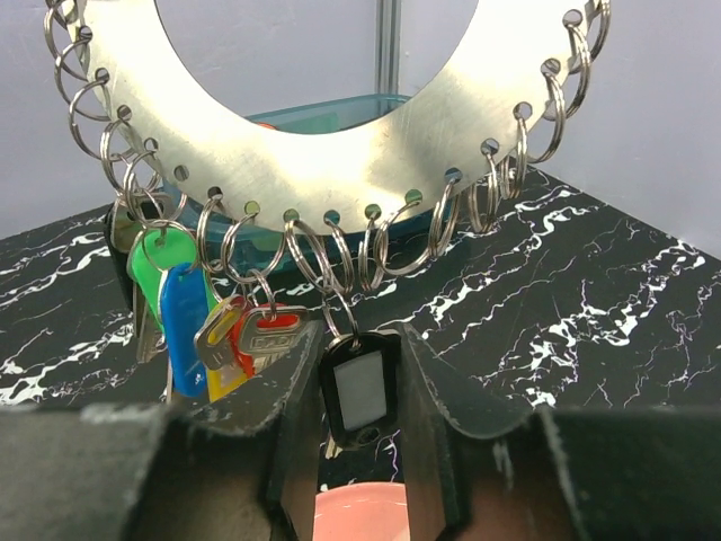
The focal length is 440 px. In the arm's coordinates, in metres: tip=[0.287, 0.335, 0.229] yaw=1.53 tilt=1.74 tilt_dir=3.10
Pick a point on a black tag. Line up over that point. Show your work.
Black tag: at (356, 374)
Going straight down, the gripper lands at: (359, 332)
Gap right in the picture ~ -0.001 m
Gap up in the picture ~ -0.022 m
Picture right, in the arm's axes = (cos(yaw), sin(yaw)) = (cos(1.53), sin(1.53)) = (0.041, 0.999)
Picture up, in the arm's axes = (-sin(yaw), cos(yaw)) = (-0.999, 0.041)
Move = gap right * picture right + gap up * picture up = -0.001 * (0.041, 0.999) + (-0.022) * (-0.999, 0.041) = (0.022, -0.002) m
New position = tip + move = (0.287, 0.335) + (0.022, -0.002) = (0.309, 0.333) m
Distance to move = sqrt(0.022**2 + (-0.002)**2) = 0.022 m
Already lined up (within 0.02 m)? 0.022 >= 0.02, so no
